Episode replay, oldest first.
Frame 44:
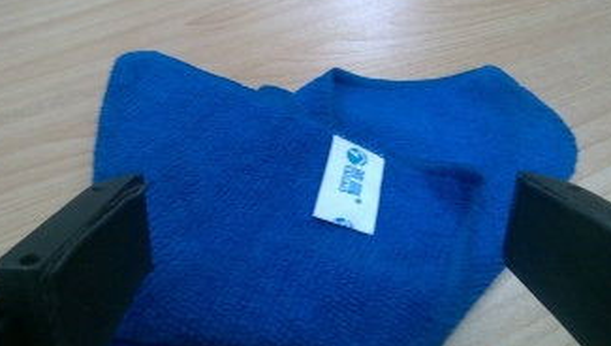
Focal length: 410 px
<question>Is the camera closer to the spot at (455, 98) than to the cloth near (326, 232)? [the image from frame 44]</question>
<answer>No</answer>
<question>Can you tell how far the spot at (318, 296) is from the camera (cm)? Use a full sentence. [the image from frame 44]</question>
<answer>The spot at (318, 296) has a depth from the camera of 12.3 centimeters.</answer>
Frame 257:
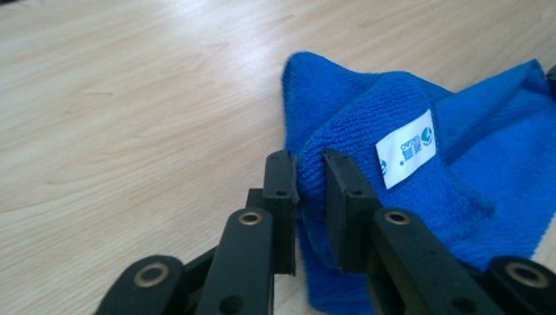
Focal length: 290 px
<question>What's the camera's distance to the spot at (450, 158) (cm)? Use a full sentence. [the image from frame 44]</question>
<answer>Relative to the camera, the spot at (450, 158) sits at a depth of 17.3 centimeters.</answer>
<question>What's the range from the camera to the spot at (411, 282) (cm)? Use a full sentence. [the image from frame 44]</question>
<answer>The spot at (411, 282) has a depth from the camera of 13.2 centimeters.</answer>
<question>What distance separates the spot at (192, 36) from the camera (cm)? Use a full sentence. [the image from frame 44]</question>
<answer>The spot at (192, 36) is at a depth of 22.6 centimeters.</answer>
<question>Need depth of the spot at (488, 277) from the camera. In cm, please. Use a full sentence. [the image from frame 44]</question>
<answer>The depth at the spot at (488, 277) is 13.8 centimeters.</answer>
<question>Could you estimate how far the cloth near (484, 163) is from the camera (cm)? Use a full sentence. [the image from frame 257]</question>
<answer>Along the camera's viewing axis, the cloth near (484, 163) is 16.6 centimeters out.</answer>
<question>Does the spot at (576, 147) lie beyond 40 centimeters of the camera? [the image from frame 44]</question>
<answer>No</answer>
